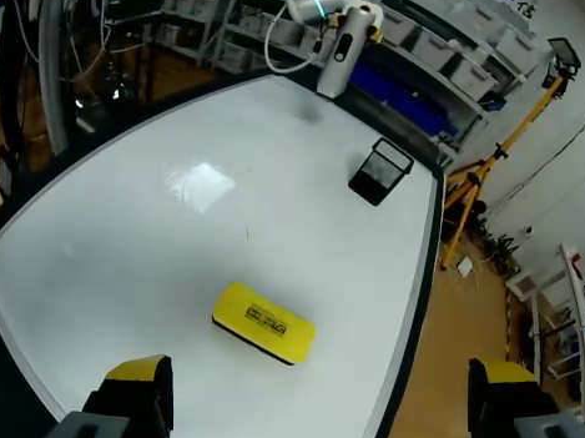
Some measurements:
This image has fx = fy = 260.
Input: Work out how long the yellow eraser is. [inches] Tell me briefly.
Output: 4.3 inches end to end.
